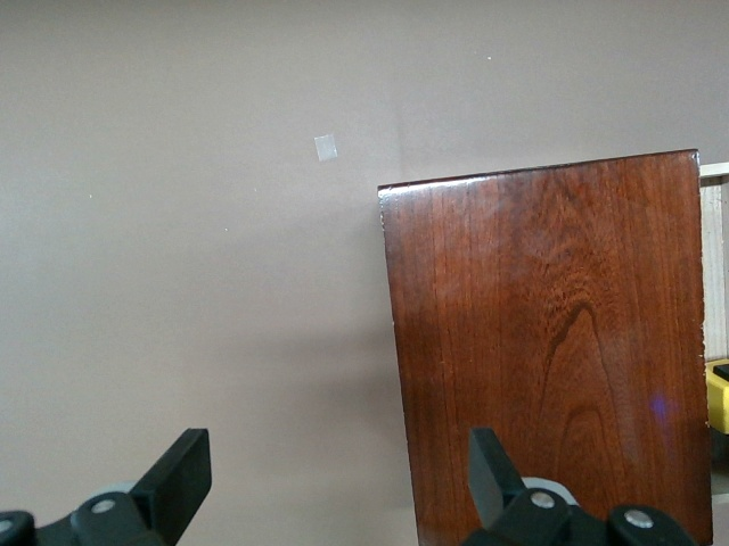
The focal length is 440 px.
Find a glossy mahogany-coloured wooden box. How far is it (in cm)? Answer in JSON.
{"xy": [545, 284], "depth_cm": 36.0}
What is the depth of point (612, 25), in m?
0.531
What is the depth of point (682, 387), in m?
0.365
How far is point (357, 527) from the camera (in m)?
0.612
